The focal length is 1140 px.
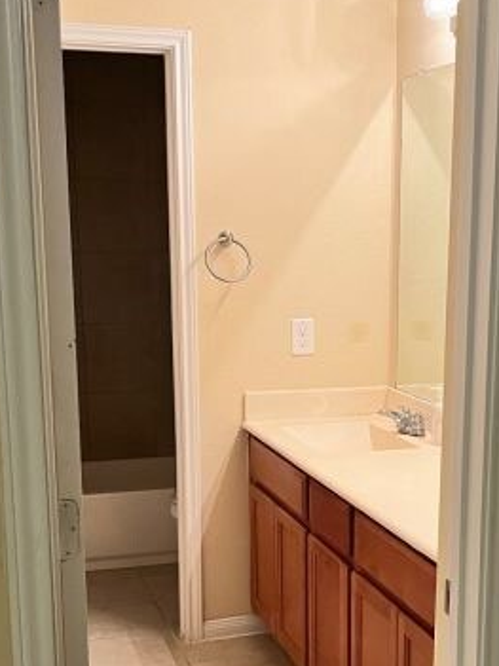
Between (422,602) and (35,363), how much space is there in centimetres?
135

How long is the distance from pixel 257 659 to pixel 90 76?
2.95m

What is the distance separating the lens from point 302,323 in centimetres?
396

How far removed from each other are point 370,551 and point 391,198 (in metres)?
1.54

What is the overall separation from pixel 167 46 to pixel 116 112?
184 centimetres

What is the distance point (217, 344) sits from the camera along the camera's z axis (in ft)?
12.8

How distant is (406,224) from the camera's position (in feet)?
12.8

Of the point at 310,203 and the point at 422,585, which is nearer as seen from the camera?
the point at 422,585

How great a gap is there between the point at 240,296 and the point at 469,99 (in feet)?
7.43

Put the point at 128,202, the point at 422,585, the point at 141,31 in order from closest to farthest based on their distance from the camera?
the point at 422,585 < the point at 141,31 < the point at 128,202

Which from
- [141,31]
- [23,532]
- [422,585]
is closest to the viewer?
[23,532]

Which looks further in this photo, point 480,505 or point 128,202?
point 128,202

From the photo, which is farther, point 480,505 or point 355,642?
point 355,642

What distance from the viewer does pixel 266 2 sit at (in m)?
3.84

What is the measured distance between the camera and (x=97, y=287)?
5.61m

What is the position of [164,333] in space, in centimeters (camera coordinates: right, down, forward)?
(-42, 1, 574)

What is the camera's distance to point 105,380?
568cm

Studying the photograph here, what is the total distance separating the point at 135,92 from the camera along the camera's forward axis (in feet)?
18.4

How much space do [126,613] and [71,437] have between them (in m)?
2.86

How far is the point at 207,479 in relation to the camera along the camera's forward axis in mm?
3980

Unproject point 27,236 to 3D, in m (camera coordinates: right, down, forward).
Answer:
(-0.28, -0.12, 1.46)

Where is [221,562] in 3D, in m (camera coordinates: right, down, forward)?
(-0.10, 0.82, 4.04)

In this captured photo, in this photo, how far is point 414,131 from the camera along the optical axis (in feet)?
12.6
